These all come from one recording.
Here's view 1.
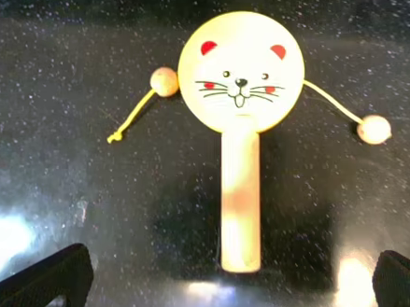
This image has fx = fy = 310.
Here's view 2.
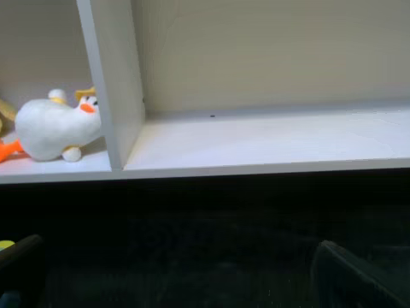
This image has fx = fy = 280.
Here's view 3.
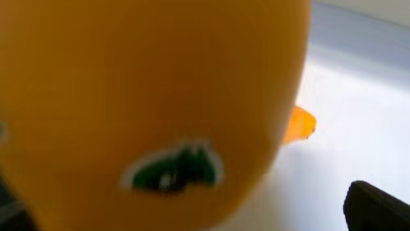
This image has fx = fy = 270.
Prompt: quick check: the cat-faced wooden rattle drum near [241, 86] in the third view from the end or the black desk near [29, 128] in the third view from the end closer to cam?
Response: the cat-faced wooden rattle drum

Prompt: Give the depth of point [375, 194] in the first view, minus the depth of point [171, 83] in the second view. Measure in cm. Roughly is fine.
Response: -33 centimeters

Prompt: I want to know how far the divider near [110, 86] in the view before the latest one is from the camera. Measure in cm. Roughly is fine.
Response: ~29 centimeters

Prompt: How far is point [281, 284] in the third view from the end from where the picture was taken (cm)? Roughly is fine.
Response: ~13 centimeters

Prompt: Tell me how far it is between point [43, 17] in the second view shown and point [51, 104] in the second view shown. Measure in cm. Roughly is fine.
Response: ~16 centimeters

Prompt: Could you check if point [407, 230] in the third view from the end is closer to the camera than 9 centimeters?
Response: no

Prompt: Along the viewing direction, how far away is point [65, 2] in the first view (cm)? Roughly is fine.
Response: ~14 centimeters

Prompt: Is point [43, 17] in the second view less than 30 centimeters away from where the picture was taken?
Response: no

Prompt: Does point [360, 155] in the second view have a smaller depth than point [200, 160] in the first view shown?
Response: no

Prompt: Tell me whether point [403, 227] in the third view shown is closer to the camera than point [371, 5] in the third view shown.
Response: yes

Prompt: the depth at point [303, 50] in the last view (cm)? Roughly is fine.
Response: ~20 centimeters

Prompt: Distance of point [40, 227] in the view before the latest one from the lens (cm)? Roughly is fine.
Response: ~36 centimeters

